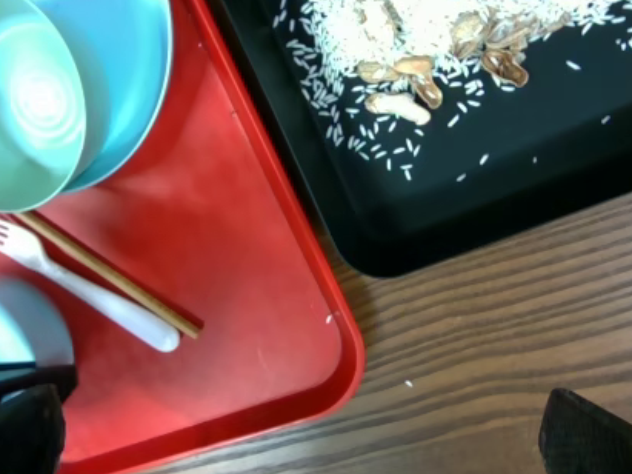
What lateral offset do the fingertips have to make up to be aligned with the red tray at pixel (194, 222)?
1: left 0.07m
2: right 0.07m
1
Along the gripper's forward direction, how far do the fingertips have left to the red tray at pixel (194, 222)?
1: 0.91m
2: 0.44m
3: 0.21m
3
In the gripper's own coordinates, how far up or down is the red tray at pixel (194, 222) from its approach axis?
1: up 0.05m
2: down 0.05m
2
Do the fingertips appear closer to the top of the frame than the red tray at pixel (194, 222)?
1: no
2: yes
1
